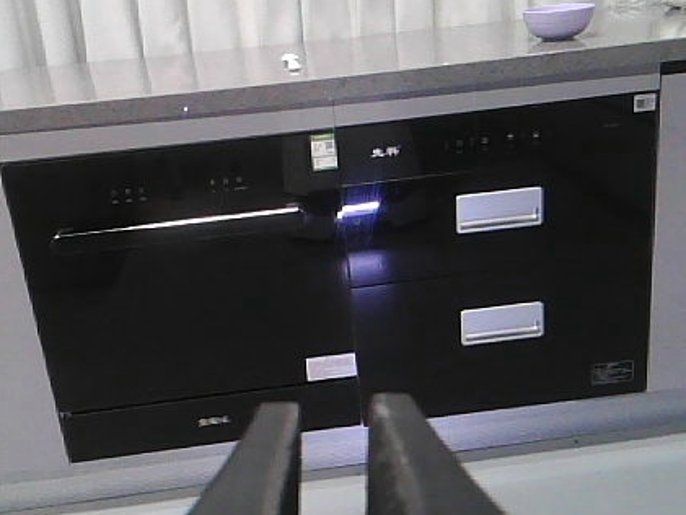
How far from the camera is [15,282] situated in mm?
1467

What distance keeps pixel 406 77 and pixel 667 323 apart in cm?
73.9

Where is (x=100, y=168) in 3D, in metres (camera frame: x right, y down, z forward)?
(-0.426, -0.156, 1.415)

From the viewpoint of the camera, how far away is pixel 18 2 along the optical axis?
1945mm

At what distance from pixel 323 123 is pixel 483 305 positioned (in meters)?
0.483

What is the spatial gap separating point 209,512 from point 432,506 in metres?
0.024

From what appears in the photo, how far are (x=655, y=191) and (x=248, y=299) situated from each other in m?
0.793

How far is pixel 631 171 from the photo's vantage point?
1.522 m

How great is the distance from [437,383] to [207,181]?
2.029 ft

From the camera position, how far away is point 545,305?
1.607m

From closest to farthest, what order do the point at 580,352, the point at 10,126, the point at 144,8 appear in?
the point at 10,126, the point at 580,352, the point at 144,8

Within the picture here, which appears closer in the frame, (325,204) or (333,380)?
(325,204)

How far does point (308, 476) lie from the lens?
5.546 ft

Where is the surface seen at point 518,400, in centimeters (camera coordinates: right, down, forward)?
(36.2, 29.4, 168.2)

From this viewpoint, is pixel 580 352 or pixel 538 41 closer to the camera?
pixel 538 41

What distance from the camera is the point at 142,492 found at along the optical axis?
5.491 feet

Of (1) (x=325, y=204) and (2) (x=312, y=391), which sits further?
(2) (x=312, y=391)

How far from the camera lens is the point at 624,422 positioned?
1730 millimetres

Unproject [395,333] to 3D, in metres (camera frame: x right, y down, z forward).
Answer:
(0.102, 0.150, 1.596)

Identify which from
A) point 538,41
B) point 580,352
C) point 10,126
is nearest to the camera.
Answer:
point 10,126

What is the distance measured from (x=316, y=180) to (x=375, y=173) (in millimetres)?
108

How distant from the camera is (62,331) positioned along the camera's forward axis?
151.2 cm

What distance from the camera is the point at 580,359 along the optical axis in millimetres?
1658
